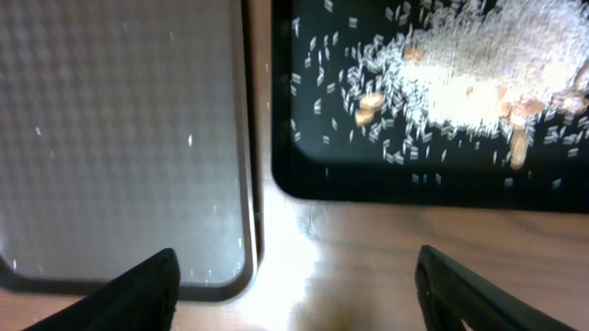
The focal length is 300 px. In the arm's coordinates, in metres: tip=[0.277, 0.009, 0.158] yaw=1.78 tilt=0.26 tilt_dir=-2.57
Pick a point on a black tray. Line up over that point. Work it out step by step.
Black tray: pixel (340, 170)
Going straight down, the gripper lands at: (311, 169)
Error right in the picture ≈ 0.025 m
Error up in the picture ≈ 0.000 m
Picture right, in the arm's axes = (cos(yaw), sin(yaw)) = (cos(1.78), sin(1.78)) = (-0.208, 0.978)
Picture up, in the arm's axes = (-sin(yaw), cos(yaw)) = (-0.978, -0.208)
Move = error right * picture right + error up * picture up = 0.025 * (-0.208, 0.978) + 0.000 * (-0.978, -0.208) = (-0.005, 0.024) m
Goal = tip + move = (0.277, 0.009) + (-0.005, 0.024) = (0.272, 0.033) m
Distance to move = sqrt((-0.005)^2 + 0.024^2) = 0.025 m
Lined up already (within 0.02 m)? 0.025 >= 0.02, so no
